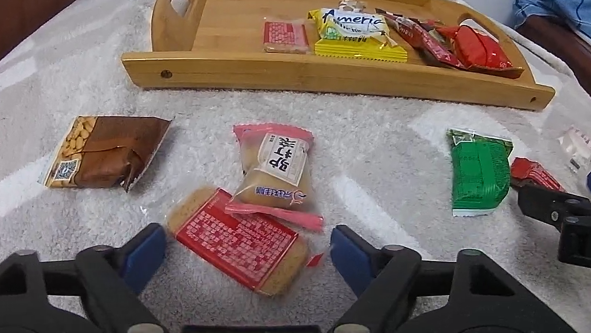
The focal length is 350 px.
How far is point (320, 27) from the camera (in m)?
0.290
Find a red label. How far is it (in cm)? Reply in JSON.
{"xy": [239, 241], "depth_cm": 15.7}
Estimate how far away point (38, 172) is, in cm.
19.0
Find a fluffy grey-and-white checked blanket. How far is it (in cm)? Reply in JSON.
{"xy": [16, 111], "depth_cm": 24.0}
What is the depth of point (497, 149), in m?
0.187
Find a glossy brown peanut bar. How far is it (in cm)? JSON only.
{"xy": [107, 157], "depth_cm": 17.9}
